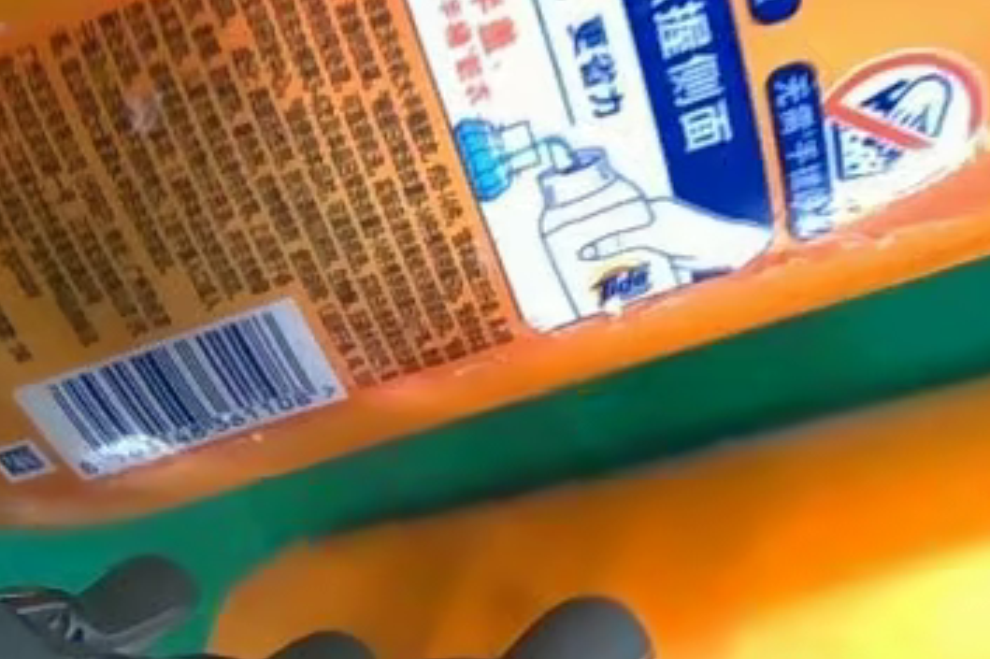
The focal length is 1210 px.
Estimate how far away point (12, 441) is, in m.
0.132
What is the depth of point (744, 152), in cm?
11.2
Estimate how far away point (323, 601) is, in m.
0.199
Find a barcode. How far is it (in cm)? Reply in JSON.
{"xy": [236, 374], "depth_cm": 12.7}
